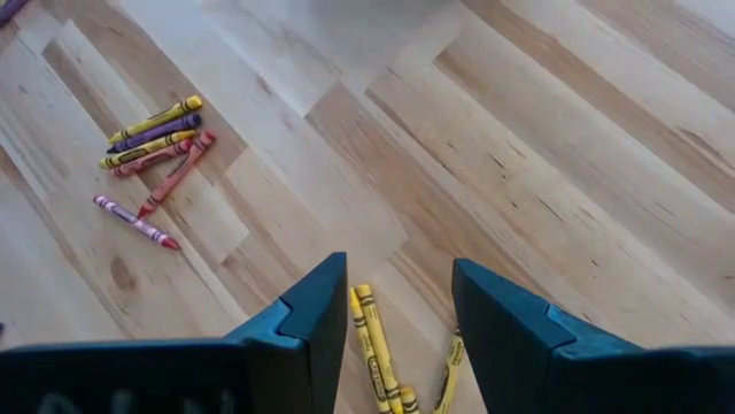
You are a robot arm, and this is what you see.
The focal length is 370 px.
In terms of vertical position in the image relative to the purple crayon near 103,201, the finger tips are further down.
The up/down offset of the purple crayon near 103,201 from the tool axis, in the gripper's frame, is 2 in down.
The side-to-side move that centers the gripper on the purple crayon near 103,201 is 9 in to the left.
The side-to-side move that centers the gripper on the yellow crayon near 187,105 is 6 in to the left.
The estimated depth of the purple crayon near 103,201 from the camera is 12 in.
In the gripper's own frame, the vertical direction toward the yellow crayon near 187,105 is up.
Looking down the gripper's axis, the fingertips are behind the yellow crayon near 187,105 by 8 in.
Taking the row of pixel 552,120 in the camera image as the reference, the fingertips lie below it.
